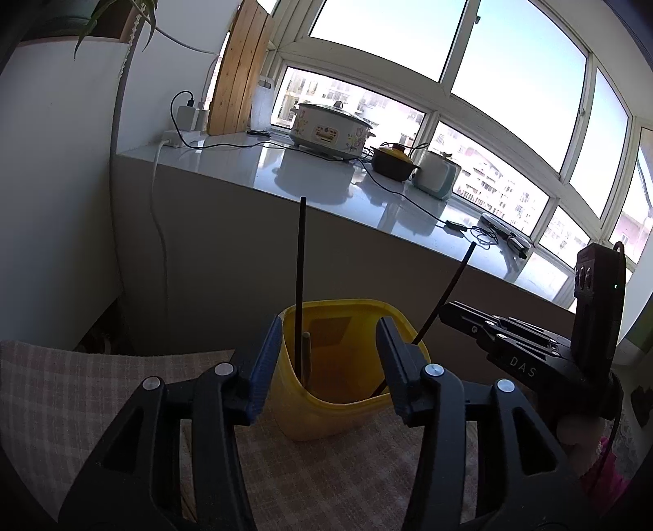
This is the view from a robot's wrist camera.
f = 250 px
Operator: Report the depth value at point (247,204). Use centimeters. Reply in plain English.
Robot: The range from the camera to point (247,204) is 32.1 cm.
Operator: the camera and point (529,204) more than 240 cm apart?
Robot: No
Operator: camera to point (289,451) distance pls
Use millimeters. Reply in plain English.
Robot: In this image, the depth of point (289,451) is roughly 216 mm.
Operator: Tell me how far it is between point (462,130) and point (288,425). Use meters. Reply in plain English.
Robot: The segment joining point (462,130) and point (288,425) has a length of 1.149 m.
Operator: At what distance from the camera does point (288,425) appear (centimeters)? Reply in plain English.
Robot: From the viewpoint of this photo, point (288,425) is 21.0 cm away.
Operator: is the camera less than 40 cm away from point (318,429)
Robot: Yes
